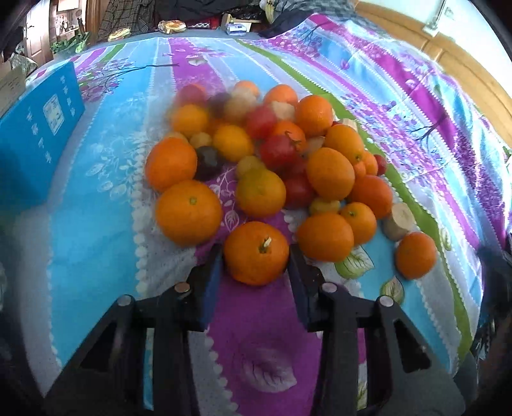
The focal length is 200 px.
Can I get the width of the orange at pixel (189, 214)? A rough figure will do. Say it as you would aloud. Answer: four centimetres
